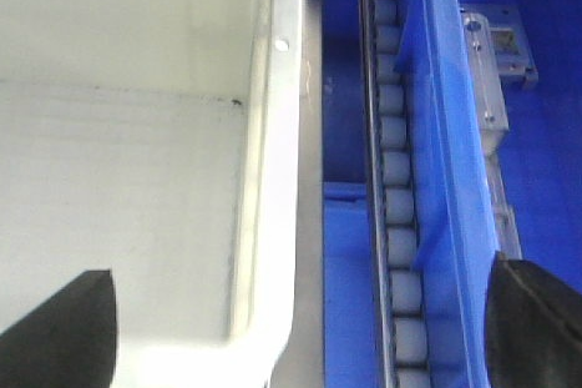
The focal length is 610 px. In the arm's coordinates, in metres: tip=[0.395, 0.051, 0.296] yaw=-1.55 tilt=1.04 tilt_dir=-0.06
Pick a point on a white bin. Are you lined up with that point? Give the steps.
White bin: at (105, 11)
Spot straight below the gripper: below the image
Offset right in the image ≈ -0.110 m
Offset up in the image ≈ 0.267 m
Image right, in the arm's axes = (cos(yaw), sin(yaw)) = (cos(-1.55), sin(-1.55)) = (0.021, -1.000)
Image up, in the arm's axes = (-sin(yaw), cos(yaw)) = (1.000, 0.021)
Move = offset right × image right + offset up × image up = -0.110 × (0.021, -1.000) + 0.267 × (1.000, 0.021) = (0.265, 0.116) m
Goal = tip + move = (0.395, 0.051) + (0.265, 0.116) = (0.660, 0.167) m
Length of the move = √(0.265² + 0.116²) = 0.289 m
Lined up (within 0.02 m)? 0.289 ≥ 0.02, so no
